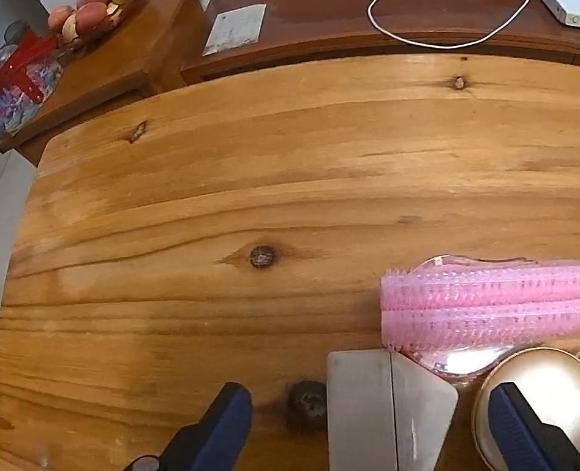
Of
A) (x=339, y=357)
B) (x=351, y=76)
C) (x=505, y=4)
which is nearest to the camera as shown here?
(x=339, y=357)

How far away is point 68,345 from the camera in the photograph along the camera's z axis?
7.06 inches

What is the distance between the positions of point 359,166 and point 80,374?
18.0 cm

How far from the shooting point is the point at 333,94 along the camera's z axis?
0.203 meters

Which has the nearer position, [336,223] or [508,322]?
[508,322]

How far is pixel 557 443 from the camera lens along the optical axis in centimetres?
6.1

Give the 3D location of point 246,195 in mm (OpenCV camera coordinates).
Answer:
(-22, -20, 186)

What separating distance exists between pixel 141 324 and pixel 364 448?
12.1 centimetres

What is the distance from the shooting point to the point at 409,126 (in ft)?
0.597

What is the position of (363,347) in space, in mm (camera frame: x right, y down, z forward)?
(28, 44, 142)

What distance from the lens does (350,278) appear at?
0.509 feet

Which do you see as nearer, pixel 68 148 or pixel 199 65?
pixel 68 148

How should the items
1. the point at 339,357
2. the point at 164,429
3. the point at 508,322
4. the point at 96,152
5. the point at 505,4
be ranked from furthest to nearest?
1. the point at 505,4
2. the point at 96,152
3. the point at 164,429
4. the point at 339,357
5. the point at 508,322

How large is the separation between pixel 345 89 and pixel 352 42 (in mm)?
557

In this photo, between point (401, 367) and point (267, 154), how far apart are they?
0.417 feet

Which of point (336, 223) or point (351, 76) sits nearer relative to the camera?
point (336, 223)

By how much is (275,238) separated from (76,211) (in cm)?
14.4

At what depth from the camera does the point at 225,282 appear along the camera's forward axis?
0.169 metres

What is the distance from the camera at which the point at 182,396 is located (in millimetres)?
151

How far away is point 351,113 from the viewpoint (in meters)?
0.194

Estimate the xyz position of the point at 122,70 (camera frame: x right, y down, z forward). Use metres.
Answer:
(-0.329, -0.317, 0.618)

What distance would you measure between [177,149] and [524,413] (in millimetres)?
211

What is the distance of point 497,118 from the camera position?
0.173 meters
